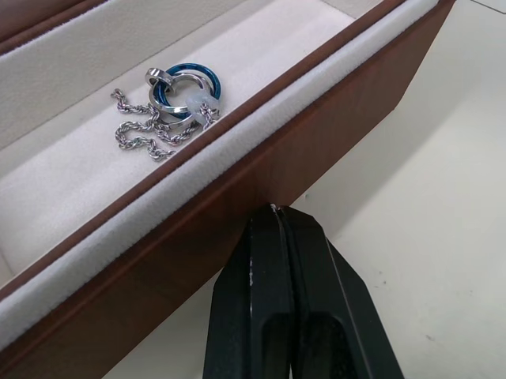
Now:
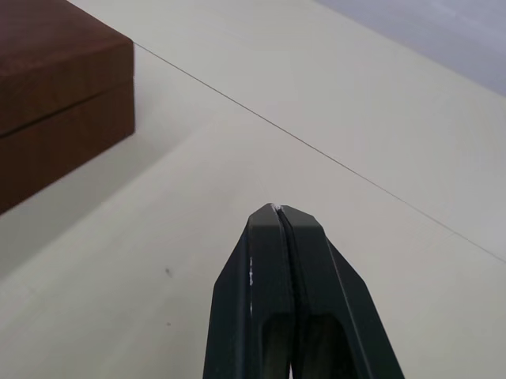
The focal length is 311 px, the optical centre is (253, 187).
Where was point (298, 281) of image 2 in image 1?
on the gripper
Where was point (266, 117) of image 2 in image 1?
out of view
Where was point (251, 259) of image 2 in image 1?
on the gripper
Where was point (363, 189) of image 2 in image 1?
out of view
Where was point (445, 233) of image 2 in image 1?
out of view
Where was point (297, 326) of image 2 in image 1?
on the gripper
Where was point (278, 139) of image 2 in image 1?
out of view
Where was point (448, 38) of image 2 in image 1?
out of view
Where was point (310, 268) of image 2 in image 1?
on the gripper
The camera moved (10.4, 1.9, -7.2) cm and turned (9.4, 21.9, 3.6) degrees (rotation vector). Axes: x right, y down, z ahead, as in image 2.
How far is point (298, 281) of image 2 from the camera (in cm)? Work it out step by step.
In image 1: it moves with the camera, so can't triangulate
Estimated depth ~ 6.2 cm
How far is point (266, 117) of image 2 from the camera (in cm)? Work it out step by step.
In image 1: out of view, so can't triangulate
Estimated depth ~ 30.5 cm
